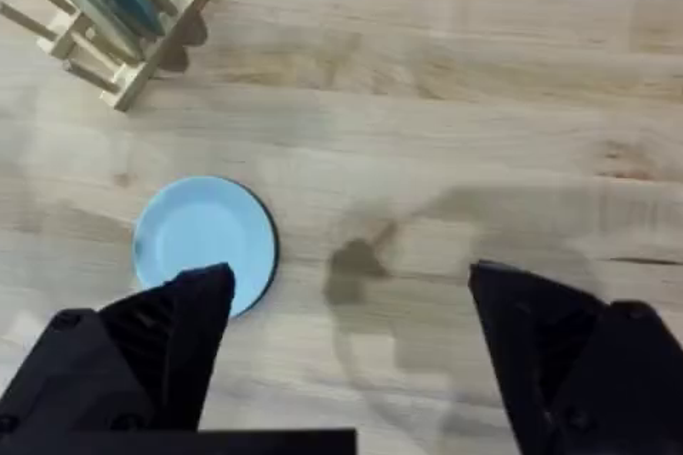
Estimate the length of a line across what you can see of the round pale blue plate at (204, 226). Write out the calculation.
Real size ≈ 11.6 cm
Edge pixels: (140, 218), (277, 263)
Apparent size = √((277 − 140)² + (263 − 218)²) = 144 px
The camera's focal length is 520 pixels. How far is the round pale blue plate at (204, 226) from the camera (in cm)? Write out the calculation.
Distance from the camera = focal length × real size ÷ apparent size = 520 × 11.6 ÷ 144 = 41.9 cm
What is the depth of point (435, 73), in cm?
39.2
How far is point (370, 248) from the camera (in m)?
0.40
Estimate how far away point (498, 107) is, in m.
0.39
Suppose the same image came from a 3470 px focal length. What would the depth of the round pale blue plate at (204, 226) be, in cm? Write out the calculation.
Distance from the camera = focal length × real size ÷ apparent size = 3470 × 11.6 ÷ 144 = 279.5 cm
